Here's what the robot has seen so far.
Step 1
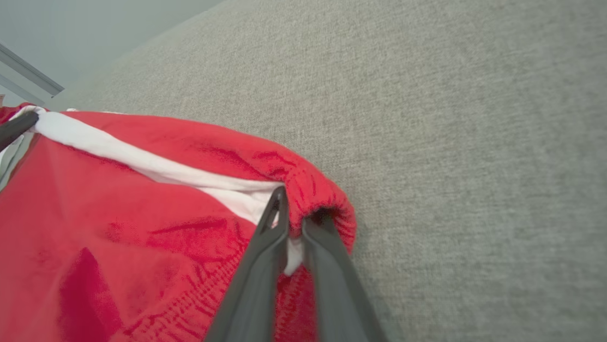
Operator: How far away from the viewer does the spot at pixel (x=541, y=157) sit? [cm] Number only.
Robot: 9.3
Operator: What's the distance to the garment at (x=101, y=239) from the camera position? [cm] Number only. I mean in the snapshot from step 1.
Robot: 13.1
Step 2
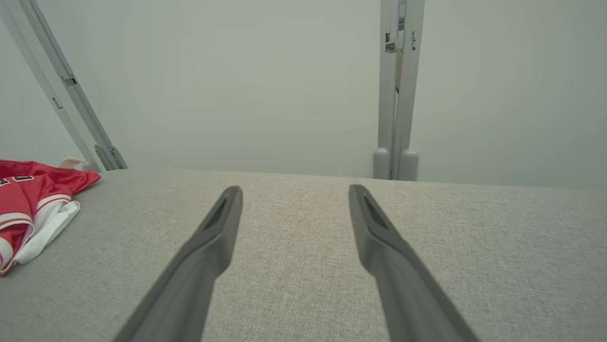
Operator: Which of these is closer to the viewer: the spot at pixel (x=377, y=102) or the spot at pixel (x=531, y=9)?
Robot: spot at pixel (x=531, y=9)
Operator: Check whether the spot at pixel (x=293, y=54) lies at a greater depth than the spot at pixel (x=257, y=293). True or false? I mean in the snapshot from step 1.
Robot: True
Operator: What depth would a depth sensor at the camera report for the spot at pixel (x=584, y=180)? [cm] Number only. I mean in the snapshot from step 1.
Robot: 8.6
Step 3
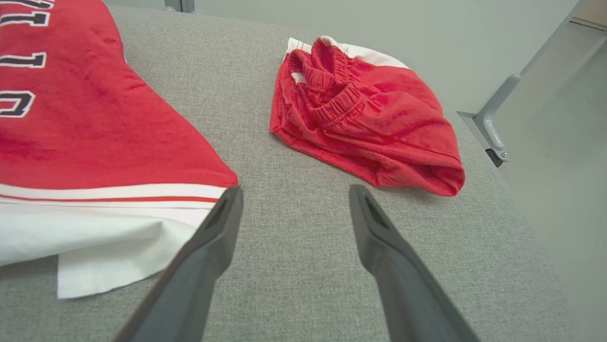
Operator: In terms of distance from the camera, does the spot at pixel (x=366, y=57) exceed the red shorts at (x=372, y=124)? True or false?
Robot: True
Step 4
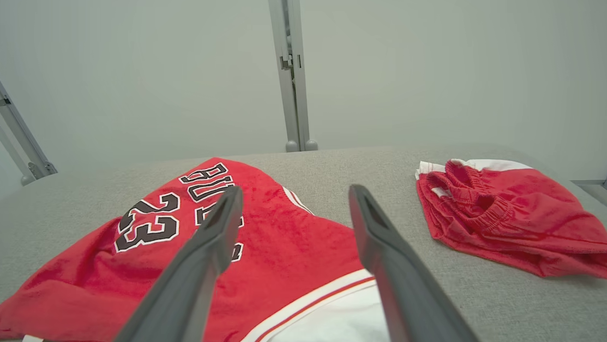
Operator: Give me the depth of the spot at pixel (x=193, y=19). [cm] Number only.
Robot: 72.3
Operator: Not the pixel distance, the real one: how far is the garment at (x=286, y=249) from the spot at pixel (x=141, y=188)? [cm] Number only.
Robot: 31.9
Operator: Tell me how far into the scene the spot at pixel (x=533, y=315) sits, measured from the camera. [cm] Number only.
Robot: 23.8
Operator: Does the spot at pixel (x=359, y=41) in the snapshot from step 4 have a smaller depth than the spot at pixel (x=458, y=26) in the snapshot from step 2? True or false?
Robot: False
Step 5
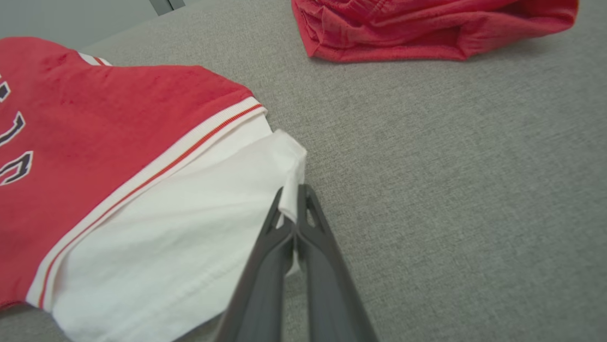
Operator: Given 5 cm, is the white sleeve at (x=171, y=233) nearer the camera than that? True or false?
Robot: False
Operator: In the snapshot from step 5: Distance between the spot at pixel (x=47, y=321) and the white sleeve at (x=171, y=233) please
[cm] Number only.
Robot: 9.7
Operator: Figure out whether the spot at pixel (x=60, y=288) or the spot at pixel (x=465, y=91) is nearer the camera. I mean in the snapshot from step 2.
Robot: spot at pixel (x=60, y=288)
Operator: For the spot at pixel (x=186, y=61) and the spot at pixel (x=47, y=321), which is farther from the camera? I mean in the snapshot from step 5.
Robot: spot at pixel (x=186, y=61)
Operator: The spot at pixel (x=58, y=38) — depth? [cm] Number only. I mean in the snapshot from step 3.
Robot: 18.0
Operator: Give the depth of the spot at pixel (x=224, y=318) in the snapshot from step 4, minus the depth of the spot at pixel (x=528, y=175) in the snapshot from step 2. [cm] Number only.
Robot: -38.3
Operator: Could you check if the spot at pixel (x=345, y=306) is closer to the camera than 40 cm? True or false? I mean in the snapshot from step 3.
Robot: True
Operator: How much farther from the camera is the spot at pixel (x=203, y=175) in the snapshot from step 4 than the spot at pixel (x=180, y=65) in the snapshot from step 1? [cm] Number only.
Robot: 12.7
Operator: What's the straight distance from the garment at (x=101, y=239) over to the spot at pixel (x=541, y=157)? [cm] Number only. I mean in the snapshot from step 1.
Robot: 19.3
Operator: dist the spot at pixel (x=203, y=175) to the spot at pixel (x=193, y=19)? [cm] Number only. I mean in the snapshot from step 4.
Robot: 58.6
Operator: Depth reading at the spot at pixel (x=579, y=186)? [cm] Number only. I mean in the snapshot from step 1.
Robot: 8.6
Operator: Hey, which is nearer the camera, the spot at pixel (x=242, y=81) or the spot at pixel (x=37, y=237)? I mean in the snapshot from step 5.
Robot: spot at pixel (x=37, y=237)
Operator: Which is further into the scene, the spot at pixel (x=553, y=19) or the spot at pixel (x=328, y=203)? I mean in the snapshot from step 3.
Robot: spot at pixel (x=553, y=19)
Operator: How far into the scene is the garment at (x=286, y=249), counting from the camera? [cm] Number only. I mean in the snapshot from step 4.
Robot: 28.6
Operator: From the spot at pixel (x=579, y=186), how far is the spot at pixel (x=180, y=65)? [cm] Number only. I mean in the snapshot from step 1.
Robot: 26.4
